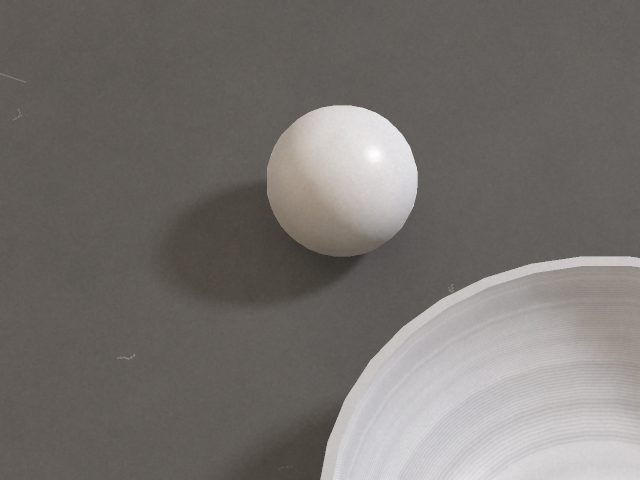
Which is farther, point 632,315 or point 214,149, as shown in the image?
point 214,149

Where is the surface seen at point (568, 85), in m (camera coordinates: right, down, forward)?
(0.075, -0.046, 0.677)

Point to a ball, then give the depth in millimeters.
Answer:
(342, 180), 608 millimeters

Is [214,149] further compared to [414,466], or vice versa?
[214,149]

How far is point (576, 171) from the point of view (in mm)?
659

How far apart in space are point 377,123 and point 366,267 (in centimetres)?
4.4

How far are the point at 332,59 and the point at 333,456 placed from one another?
168 mm

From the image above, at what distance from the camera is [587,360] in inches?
23.66

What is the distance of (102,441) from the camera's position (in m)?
0.603

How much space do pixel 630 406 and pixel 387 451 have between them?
0.070 m

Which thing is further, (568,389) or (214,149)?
(214,149)

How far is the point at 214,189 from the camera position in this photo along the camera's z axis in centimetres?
65.3

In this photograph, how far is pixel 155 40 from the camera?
0.685 m

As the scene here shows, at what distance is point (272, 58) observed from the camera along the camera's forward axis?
0.682 m

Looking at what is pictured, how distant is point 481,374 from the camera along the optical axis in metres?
0.595

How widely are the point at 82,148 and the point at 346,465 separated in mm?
149

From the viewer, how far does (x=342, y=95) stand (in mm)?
674

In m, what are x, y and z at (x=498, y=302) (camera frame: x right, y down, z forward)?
(0.047, 0.016, 0.589)
